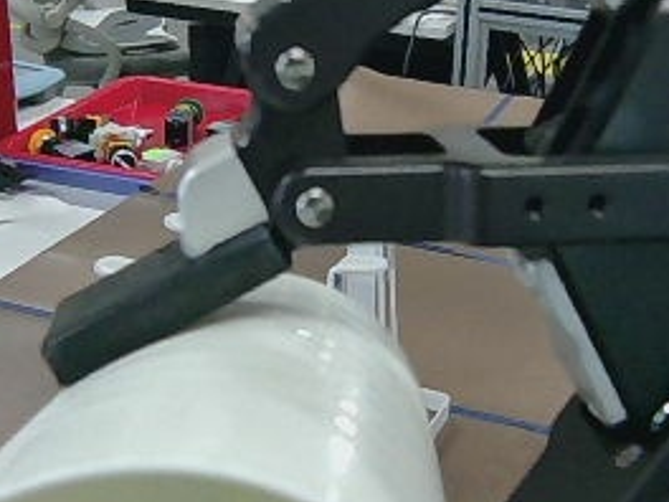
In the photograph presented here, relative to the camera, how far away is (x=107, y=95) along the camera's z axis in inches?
58.91

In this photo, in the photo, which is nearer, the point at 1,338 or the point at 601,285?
the point at 601,285

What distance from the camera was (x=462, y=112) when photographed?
1.351m

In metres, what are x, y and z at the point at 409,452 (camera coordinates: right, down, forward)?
(0.010, 0.028, 0.164)

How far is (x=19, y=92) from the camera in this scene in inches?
59.97

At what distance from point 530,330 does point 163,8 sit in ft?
5.022

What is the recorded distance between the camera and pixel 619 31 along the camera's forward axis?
0.549ft

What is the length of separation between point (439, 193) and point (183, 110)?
1.295 metres

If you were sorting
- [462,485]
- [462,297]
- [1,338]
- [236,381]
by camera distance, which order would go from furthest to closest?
[462,297] → [1,338] → [462,485] → [236,381]

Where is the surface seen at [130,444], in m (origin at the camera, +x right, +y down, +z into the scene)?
(-0.023, 0.022, 0.137)

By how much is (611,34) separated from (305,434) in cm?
7.3

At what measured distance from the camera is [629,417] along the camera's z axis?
0.179 metres

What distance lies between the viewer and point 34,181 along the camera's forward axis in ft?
4.229

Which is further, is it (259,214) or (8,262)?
(8,262)

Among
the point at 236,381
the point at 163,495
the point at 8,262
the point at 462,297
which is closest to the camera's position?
the point at 236,381

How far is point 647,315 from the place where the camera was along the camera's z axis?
0.174 m

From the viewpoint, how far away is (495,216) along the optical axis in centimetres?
16.4

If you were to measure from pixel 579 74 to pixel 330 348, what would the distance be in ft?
0.186

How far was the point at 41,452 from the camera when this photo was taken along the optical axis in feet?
0.469

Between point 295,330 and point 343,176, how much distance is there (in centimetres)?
3.0

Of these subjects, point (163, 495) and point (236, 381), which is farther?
point (163, 495)

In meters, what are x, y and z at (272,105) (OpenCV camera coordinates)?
(-0.008, -0.020, 0.159)
